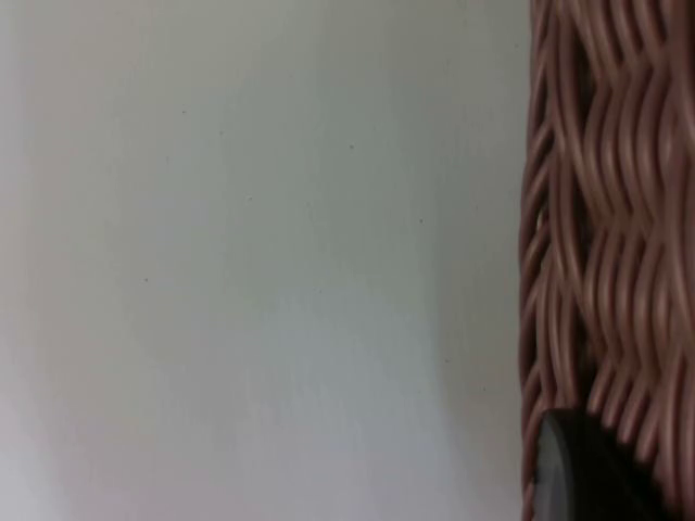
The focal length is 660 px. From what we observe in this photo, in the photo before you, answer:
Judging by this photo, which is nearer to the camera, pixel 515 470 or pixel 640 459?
pixel 640 459

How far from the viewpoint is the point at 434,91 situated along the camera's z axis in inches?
10.66

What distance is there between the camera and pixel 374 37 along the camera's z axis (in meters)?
0.26

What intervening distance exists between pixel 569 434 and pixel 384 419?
0.14 meters

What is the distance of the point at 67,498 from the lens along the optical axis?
0.22 metres

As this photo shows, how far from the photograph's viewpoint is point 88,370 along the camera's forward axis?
221mm

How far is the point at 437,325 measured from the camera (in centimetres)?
27.4

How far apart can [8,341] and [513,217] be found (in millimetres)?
198

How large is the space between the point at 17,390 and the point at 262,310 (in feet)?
0.27

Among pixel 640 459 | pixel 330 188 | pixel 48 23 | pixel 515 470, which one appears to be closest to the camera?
pixel 640 459

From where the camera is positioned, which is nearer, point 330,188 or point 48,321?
point 48,321

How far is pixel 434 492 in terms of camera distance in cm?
27.4

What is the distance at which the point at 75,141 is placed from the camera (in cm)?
22.0

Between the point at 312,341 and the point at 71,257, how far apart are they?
0.09 meters

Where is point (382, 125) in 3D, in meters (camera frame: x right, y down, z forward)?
(0.012, -0.058, 0.261)

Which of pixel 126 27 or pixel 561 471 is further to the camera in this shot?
pixel 126 27

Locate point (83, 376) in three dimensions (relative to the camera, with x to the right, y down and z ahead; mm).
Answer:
(-88, 34, 221)

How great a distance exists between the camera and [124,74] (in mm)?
226

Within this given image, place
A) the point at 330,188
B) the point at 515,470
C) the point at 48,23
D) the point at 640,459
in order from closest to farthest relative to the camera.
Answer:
the point at 640,459 → the point at 48,23 → the point at 330,188 → the point at 515,470

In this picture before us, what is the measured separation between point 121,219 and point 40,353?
5.0 centimetres

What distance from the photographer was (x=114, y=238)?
22.5cm

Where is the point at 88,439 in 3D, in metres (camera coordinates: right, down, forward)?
(-0.087, 0.055, 0.222)

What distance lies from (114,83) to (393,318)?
133mm
